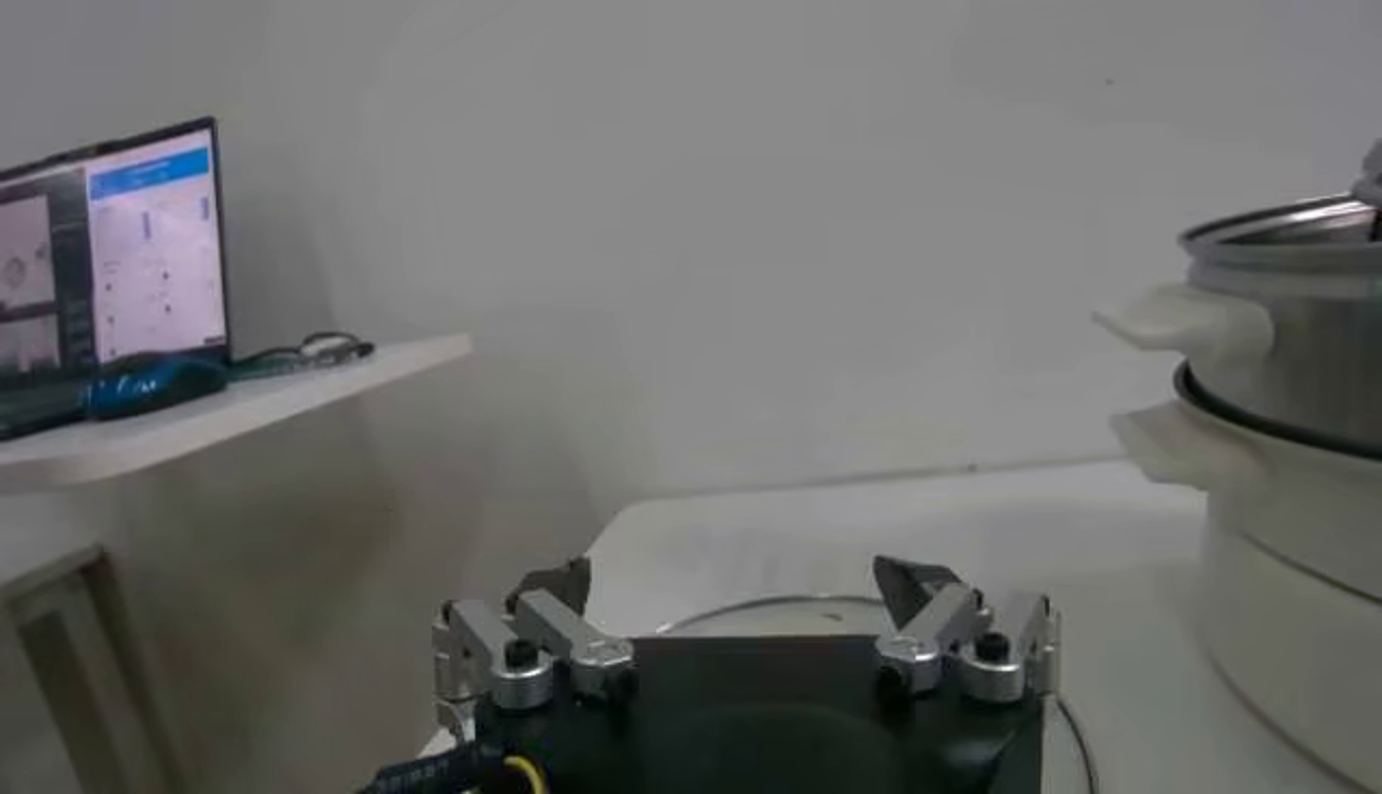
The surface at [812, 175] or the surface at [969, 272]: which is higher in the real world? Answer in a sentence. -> It's the surface at [812, 175].
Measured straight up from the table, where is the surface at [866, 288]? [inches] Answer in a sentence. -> It's 7.2 inches up.
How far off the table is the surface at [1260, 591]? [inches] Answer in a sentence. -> Its height is 2.8 inches.
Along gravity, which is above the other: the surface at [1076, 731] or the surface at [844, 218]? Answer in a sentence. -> It's the surface at [844, 218].
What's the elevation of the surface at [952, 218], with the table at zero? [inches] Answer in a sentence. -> It's 9.2 inches up.
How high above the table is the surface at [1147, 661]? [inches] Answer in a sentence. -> Its height is 0.0 inches.
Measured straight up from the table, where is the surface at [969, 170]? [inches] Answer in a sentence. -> Its height is 10.7 inches.
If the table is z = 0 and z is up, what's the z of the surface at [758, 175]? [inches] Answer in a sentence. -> It's 11.9 inches up.
